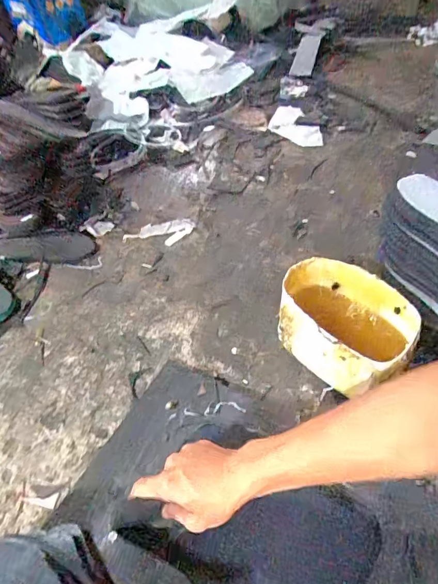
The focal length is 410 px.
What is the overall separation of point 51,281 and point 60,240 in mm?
105

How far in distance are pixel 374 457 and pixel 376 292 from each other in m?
0.294

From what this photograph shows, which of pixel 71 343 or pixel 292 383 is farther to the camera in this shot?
pixel 71 343

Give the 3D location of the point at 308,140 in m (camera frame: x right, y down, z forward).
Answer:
(0.242, -0.409, 1.113)

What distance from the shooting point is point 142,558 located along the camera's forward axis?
1.601ft

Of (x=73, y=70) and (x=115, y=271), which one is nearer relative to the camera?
(x=115, y=271)

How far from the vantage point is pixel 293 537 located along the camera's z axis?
0.507m

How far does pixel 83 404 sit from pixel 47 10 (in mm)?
1436

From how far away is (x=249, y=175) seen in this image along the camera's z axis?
99.8cm

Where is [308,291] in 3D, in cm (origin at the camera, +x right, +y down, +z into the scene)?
(14.0, -0.1, 64.6)

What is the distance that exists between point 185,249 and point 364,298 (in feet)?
1.237

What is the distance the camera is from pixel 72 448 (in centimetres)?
59.4

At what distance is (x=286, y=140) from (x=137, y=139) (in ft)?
1.303

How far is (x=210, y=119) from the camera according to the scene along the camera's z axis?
3.894 ft

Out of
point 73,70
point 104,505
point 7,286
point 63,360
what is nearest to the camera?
point 104,505

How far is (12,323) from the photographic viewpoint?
0.747m

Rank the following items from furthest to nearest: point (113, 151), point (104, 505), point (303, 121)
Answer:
point (303, 121) > point (113, 151) > point (104, 505)

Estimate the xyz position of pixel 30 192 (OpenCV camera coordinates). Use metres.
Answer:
(-0.399, -0.211, 0.875)

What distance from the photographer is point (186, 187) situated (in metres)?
0.993

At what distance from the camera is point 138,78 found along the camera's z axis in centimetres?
124.4

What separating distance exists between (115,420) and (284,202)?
1.876 ft

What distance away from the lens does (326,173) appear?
0.956 meters

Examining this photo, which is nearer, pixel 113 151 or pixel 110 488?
pixel 110 488
